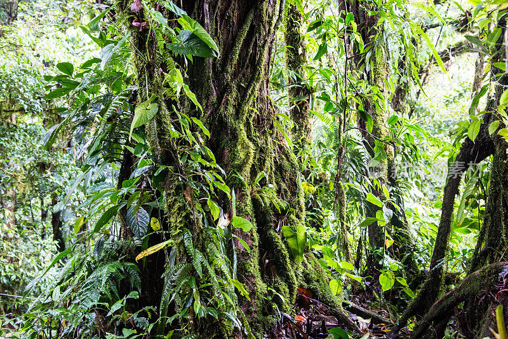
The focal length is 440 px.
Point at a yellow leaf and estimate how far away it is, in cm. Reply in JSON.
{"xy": [152, 249], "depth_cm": 205.7}
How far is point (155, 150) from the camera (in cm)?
213.5
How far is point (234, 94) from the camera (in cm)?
269.2
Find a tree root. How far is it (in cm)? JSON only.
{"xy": [365, 313], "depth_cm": 301.6}
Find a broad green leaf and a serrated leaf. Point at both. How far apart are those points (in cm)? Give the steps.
Broad green leaf: at (190, 45), depth ~ 213.5 cm
Serrated leaf: at (143, 113), depth ~ 200.8 cm
Difference across the image ~ 40.2 cm
Depth difference = 213.5 - 200.8 = 12.7 cm
Distance = sqrt(difference across the image**2 + depth difference**2) = sqrt(40.2**2 + 12.7**2) = 42.2 cm
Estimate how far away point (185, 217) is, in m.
2.146
